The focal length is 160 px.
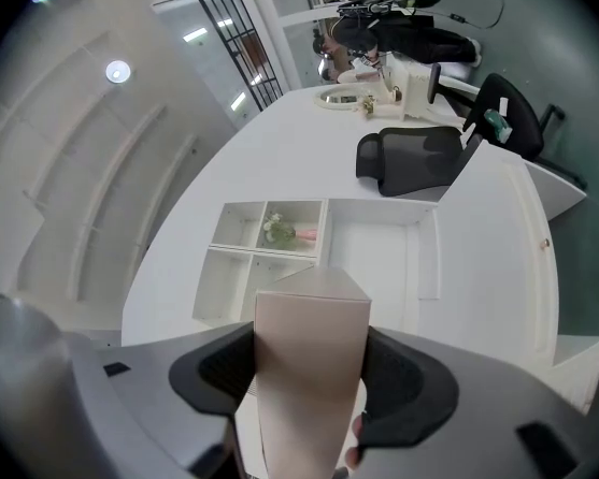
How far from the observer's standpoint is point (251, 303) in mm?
756

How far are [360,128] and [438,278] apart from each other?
4.351 feet

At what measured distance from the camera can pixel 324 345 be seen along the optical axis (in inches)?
2.81

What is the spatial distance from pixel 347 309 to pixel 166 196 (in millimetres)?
5554

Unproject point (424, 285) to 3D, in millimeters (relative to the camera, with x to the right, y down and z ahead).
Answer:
(600, 216, 636)

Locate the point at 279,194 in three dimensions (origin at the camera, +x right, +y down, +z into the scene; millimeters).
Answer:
(-149, -323, 1159)

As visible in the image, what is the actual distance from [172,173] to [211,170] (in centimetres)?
379.9

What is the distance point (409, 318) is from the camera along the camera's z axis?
66.1cm

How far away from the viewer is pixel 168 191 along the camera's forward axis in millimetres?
3930

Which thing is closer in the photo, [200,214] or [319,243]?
[319,243]

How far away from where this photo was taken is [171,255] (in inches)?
52.34

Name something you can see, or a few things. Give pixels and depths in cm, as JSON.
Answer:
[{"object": "box", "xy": [309, 374], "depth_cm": 7.1}]

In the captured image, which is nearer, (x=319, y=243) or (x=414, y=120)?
(x=319, y=243)

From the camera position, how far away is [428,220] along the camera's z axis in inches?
26.08

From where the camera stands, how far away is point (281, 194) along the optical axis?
115.4 cm

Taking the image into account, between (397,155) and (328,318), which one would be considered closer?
(328,318)

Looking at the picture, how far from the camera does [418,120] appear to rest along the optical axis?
107.8 cm

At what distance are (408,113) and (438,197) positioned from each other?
0.963m
